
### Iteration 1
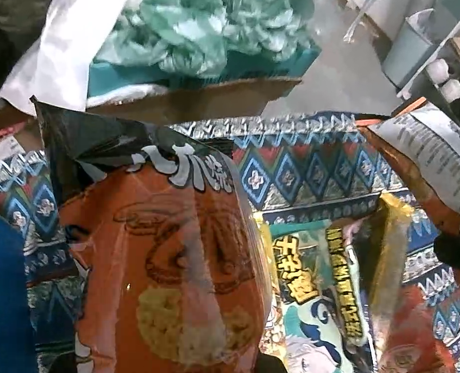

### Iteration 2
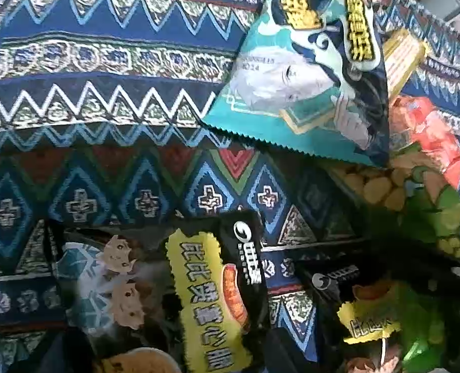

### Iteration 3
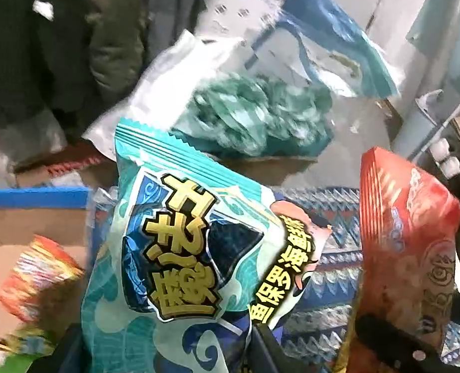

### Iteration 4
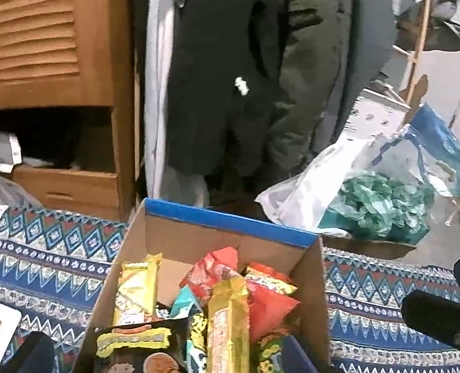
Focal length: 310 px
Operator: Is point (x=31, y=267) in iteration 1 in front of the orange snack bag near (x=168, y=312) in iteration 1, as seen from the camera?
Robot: no
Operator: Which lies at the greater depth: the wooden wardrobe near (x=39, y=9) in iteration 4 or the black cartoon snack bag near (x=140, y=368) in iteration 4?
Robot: the wooden wardrobe
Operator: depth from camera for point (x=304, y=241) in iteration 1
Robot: approx. 0.222 metres
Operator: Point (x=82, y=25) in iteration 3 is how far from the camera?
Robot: approx. 0.391 metres
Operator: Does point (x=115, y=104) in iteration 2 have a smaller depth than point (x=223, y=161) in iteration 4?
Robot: yes
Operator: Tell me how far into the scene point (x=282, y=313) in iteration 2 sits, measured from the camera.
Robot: approx. 0.159 metres
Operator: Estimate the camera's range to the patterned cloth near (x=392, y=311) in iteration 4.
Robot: approx. 0.437 metres
